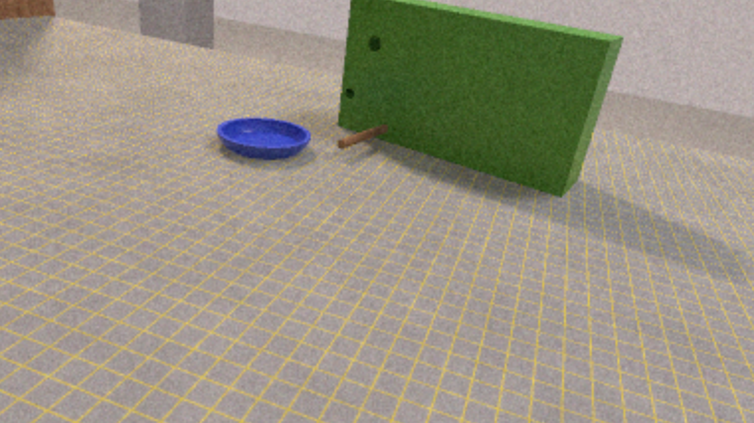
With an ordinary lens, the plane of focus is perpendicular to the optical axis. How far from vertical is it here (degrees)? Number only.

25

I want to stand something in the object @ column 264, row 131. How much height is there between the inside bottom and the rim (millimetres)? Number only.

9

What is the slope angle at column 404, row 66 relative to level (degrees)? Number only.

90

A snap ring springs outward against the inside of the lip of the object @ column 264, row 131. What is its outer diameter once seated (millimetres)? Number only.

63

